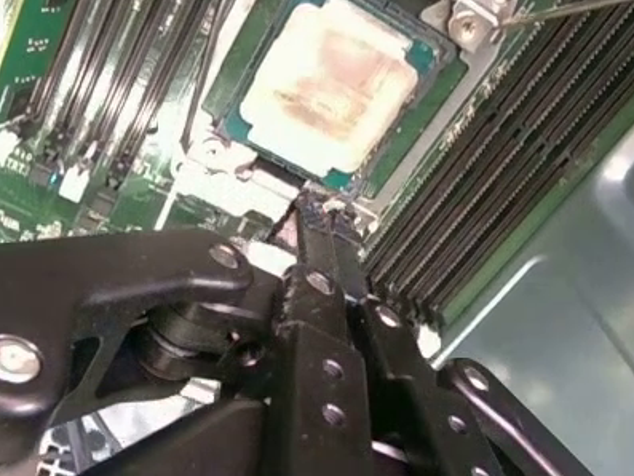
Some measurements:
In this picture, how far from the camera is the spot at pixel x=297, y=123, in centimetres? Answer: 19.6 cm.
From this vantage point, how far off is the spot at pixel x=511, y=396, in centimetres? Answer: Maybe 12.1 cm.
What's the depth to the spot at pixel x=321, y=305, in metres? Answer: It's 0.115 m away.
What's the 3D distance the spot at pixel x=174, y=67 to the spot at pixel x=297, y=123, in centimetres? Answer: They're about 4.1 cm apart.
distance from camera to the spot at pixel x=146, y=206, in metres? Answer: Roughly 0.216 m from the viewpoint.
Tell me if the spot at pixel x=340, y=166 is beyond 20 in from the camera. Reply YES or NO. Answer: NO
